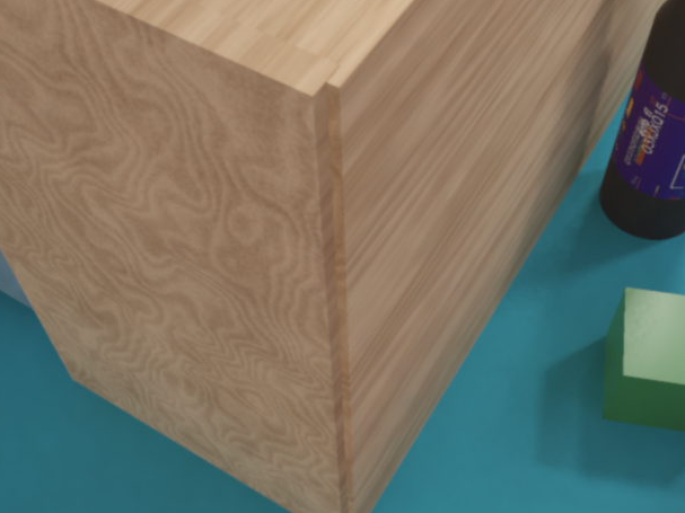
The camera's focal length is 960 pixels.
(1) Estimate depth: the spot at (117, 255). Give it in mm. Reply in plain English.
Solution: Measured from the camera, the spot at (117, 255) is 354 mm away.
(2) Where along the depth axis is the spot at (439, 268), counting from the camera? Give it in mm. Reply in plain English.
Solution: The distance between the lens and the spot at (439, 268) is 383 mm.
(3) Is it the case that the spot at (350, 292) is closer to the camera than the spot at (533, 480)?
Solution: Yes
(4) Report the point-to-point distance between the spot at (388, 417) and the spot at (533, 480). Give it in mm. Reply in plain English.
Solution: The vector from the spot at (388, 417) to the spot at (533, 480) has a length of 113 mm.
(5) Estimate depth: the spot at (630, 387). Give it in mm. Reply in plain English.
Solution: The distance between the lens and the spot at (630, 387) is 478 mm.
